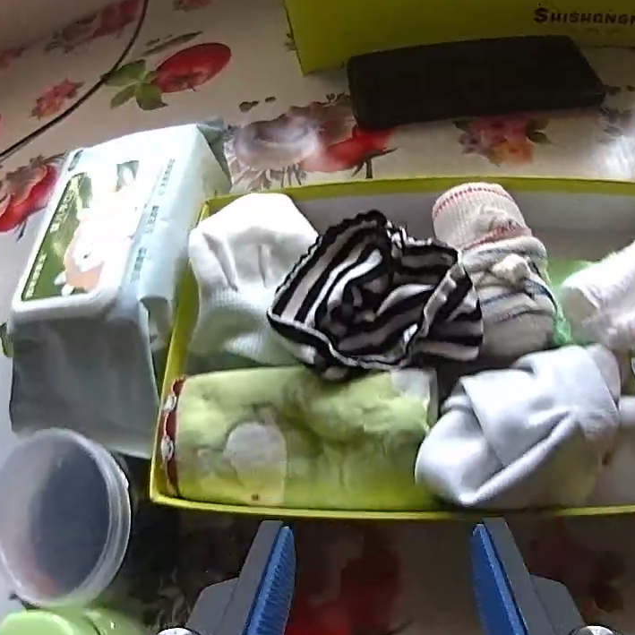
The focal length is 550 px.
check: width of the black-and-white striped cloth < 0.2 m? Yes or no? yes
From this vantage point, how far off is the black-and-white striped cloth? around 0.214 m
